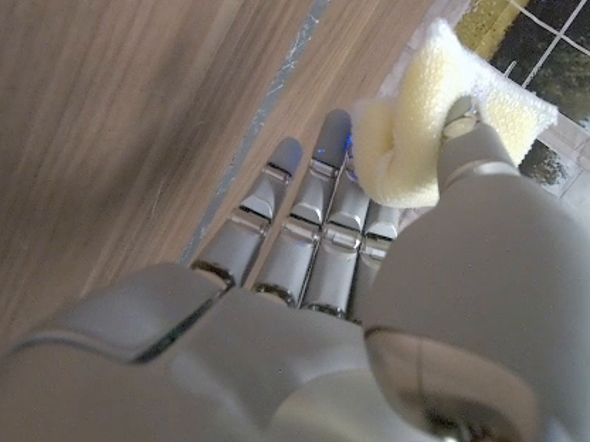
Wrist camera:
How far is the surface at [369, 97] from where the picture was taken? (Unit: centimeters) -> 45.8
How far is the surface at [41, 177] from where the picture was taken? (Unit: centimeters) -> 16.5
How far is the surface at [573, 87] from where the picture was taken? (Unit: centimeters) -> 37.5
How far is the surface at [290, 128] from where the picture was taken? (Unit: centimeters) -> 32.3
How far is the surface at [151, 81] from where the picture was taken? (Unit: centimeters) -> 17.7
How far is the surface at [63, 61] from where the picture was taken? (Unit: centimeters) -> 14.4
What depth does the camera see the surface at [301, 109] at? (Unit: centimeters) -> 31.7
